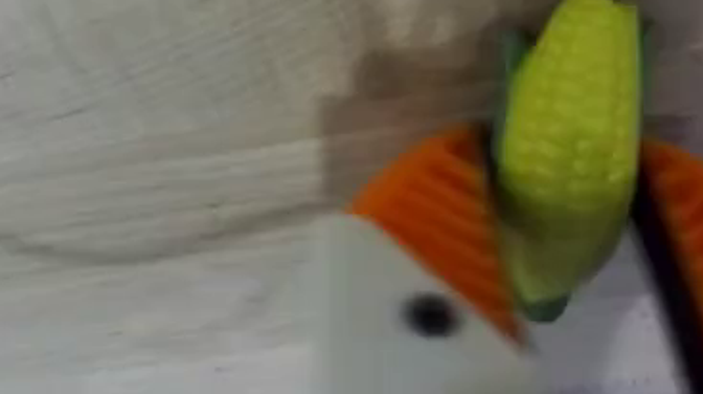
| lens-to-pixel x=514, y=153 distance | 17.6 cm |
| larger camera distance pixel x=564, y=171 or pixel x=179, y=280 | pixel x=179, y=280 |
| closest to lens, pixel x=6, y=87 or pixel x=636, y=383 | pixel x=6, y=87 |
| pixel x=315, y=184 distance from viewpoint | 20.1 cm |
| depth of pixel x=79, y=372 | 24.3 cm |
